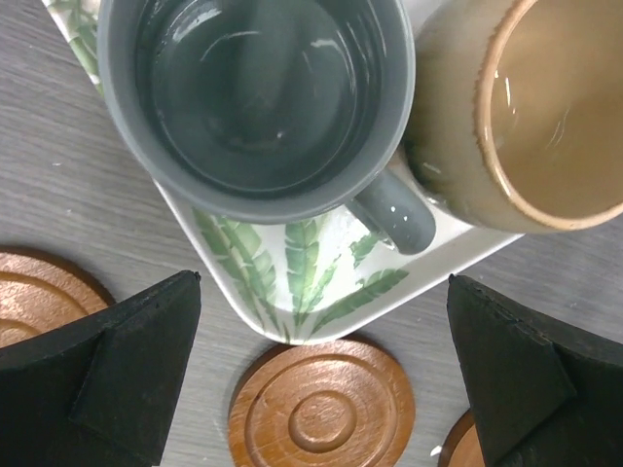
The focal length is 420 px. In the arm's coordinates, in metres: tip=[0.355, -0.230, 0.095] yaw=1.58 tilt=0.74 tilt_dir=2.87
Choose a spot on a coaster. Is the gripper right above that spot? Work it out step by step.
Coaster: at (322, 413)
Where the gripper would land: (290, 247)
Gap right in the image ≈ 0.017 m
Gap up in the image ≈ -0.098 m
Image right, in the arm's axes = (cos(yaw), sin(yaw)) = (cos(1.58), sin(1.58)) = (-0.009, 1.000)
Image up, in the arm's axes = (-sin(yaw), cos(yaw)) = (-1.000, -0.009)
Move = gap right × image right + gap up × image up = 0.017 × (-0.009, 1.000) + (-0.098) × (-1.000, -0.009) = (0.098, 0.018) m
Goal = tip + move = (0.355, -0.230) + (0.098, 0.018) = (0.453, -0.212) m
Distance to move = √(0.098² + 0.018²) = 0.100 m
Lined up (within 0.02 m)? 0.100 ≥ 0.02, so no
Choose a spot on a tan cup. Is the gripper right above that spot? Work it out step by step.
Tan cup: at (563, 96)
Where the gripper would land: (290, 247)
Gap right in the image ≈ 0.108 m
Gap up in the image ≈ 0.072 m
Image right, in the arm's axes = (cos(yaw), sin(yaw)) = (cos(1.58), sin(1.58)) = (-0.009, 1.000)
Image up, in the arm's axes = (-sin(yaw), cos(yaw)) = (-1.000, -0.009)
Move = gap right × image right + gap up × image up = 0.108 × (-0.009, 1.000) + 0.072 × (-1.000, -0.009) = (-0.073, 0.107) m
Goal = tip + move = (0.355, -0.230) + (-0.073, 0.107) = (0.282, -0.123) m
Distance to move = √((-0.073)² + 0.107²) = 0.130 m
Lined up (within 0.02 m)? 0.130 ≥ 0.02, so no
